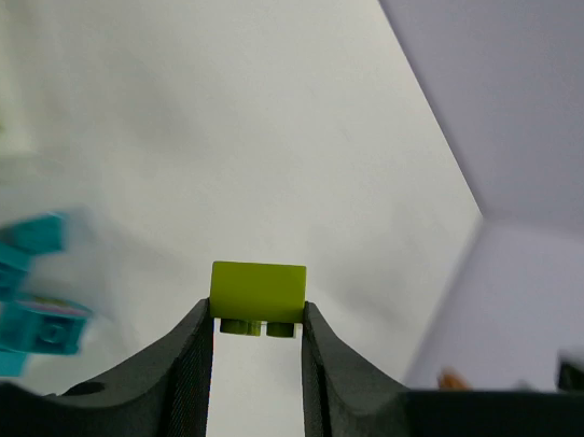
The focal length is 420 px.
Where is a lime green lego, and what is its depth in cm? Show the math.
Location: (251, 292)
Opposite edges: (210, 289), (304, 295)
Size in the image = sqrt((304 - 210)^2 + (295 - 289)^2) = 94 px
Real size ≈ 3.1 cm
Distance = focal length * real size / size in the image = 420 * 3.1 / 94 = 13.9 cm
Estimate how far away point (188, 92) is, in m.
0.367
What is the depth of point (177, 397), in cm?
8.6
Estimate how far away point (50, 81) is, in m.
0.294
